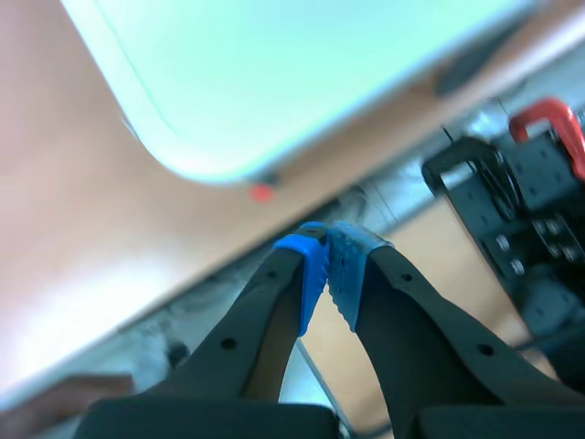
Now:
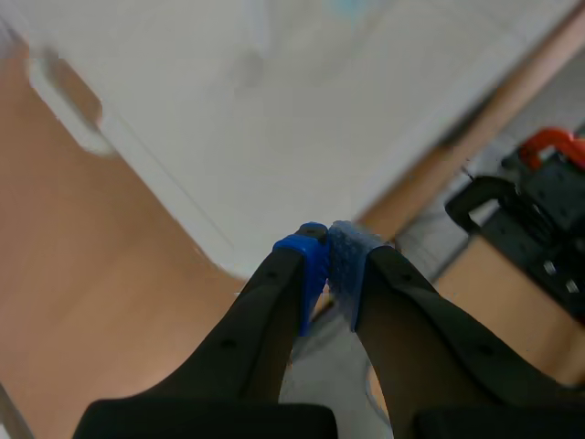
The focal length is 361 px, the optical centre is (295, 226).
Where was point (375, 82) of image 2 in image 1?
out of view
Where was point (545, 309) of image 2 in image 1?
[485, 282]
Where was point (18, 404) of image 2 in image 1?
out of view
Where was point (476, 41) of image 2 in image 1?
out of view
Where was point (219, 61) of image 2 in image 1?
out of view
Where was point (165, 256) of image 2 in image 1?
[115, 149]
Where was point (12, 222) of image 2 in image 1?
out of view
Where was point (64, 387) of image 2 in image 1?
out of view
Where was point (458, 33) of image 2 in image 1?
out of view
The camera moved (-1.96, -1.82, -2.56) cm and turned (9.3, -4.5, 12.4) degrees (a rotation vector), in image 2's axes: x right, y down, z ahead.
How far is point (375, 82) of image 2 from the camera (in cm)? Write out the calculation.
In image 1: out of view, so can't triangulate
Depth by eye ≈ 26.6 cm
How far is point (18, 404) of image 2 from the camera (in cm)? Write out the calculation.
In image 1: out of view, so can't triangulate
Depth by eye ≈ 56.3 cm
